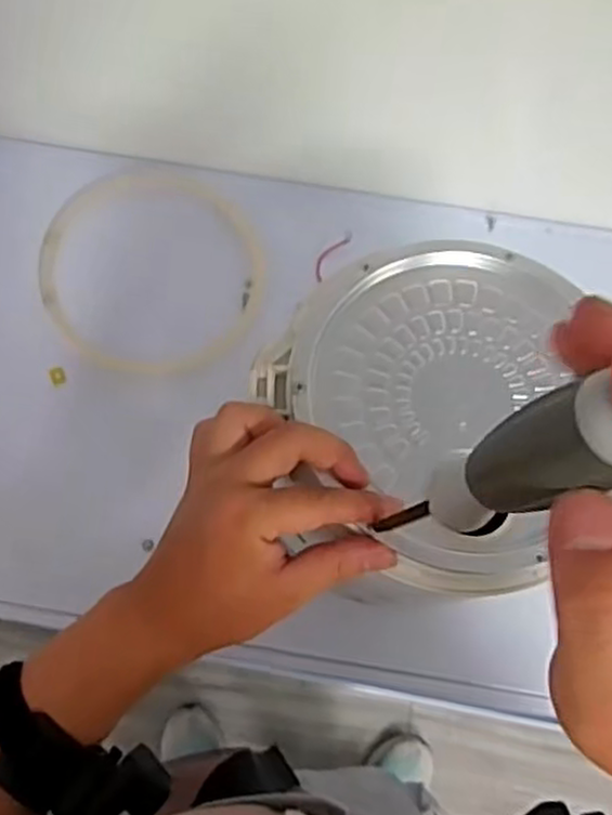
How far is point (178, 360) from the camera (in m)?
0.652
